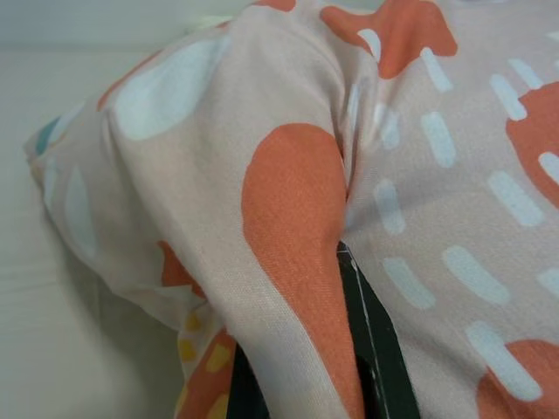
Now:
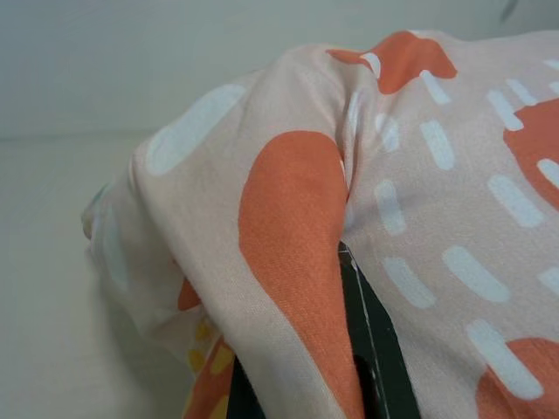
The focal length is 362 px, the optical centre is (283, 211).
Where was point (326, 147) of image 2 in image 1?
moved
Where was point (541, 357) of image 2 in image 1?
moved
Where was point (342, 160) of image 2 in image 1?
moved
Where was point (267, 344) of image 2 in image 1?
moved
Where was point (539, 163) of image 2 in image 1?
moved
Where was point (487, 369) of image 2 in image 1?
moved
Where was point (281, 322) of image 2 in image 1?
moved
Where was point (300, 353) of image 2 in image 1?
moved
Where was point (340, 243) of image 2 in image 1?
moved
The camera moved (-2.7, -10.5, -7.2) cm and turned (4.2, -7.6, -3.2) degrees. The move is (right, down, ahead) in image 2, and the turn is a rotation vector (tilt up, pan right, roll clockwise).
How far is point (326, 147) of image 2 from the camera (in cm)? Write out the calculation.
Match in image 1: it moved, so can't triangulate
Estimated depth ≈ 10.3 cm
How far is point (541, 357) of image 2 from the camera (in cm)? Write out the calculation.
Match in image 1: it moved, so can't triangulate
Estimated depth ≈ 7.9 cm
